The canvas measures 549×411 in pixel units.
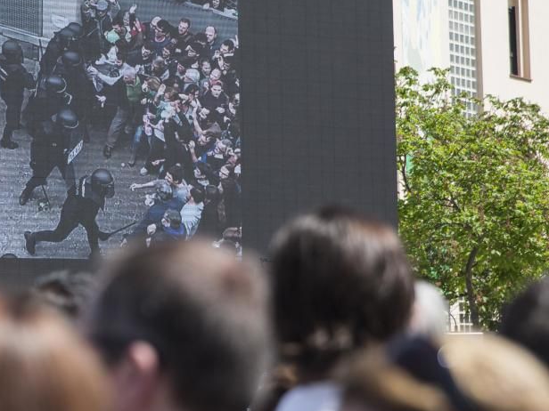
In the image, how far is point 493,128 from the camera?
25573 millimetres

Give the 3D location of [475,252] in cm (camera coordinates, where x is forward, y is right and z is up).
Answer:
(2477, 342, -80)

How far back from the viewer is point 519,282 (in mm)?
25161

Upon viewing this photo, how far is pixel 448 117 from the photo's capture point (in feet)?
84.2

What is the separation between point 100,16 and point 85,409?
770 inches

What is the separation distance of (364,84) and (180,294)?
2003 cm

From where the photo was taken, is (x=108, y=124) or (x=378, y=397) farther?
(x=108, y=124)

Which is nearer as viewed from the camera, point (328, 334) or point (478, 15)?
point (328, 334)

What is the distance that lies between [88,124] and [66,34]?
1.33m

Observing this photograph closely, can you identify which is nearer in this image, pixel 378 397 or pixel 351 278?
pixel 378 397

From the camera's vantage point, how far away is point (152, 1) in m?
21.2

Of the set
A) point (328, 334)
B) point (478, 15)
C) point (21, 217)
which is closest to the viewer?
point (328, 334)

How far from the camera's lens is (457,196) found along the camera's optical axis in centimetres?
2492

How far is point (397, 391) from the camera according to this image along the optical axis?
2.12m

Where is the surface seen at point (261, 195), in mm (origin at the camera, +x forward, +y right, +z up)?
(20984, -187, 148)

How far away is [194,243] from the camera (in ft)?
8.13

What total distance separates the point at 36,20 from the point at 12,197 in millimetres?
2561

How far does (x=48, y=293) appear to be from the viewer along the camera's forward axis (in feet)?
13.7

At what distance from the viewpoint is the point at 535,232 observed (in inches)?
962

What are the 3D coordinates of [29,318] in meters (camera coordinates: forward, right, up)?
(1.59, -0.27, -0.12)

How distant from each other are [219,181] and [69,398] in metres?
19.3

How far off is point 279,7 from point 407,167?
17.7 feet

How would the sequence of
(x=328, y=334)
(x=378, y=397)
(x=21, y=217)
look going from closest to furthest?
1. (x=378, y=397)
2. (x=328, y=334)
3. (x=21, y=217)
